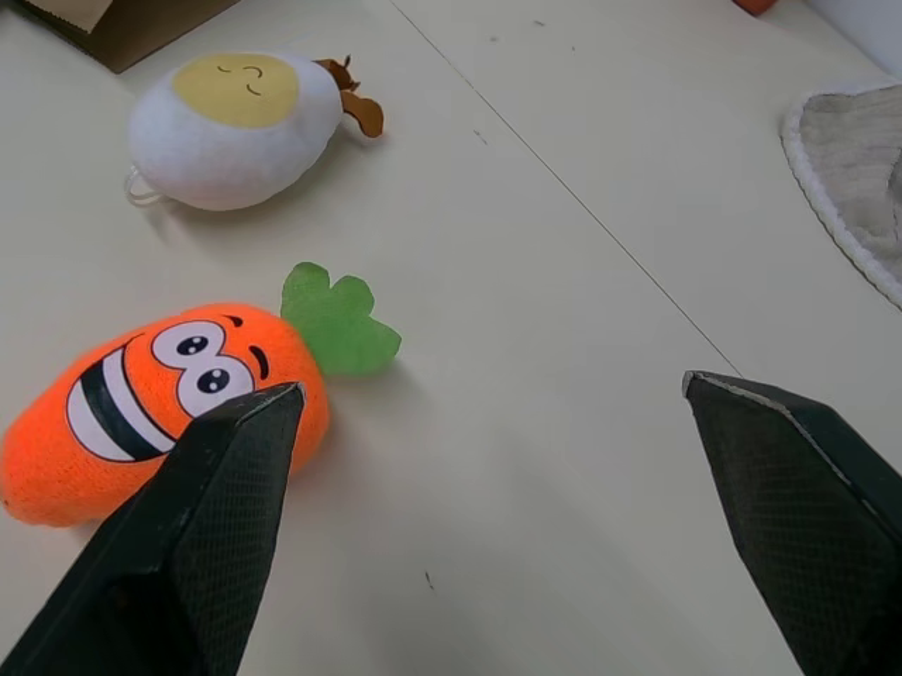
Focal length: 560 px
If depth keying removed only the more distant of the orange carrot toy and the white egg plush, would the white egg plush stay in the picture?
No
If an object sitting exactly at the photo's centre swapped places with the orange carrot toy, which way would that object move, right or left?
Left
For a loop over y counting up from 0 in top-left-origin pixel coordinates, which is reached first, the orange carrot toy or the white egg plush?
The white egg plush
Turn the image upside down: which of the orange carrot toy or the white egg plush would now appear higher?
The orange carrot toy
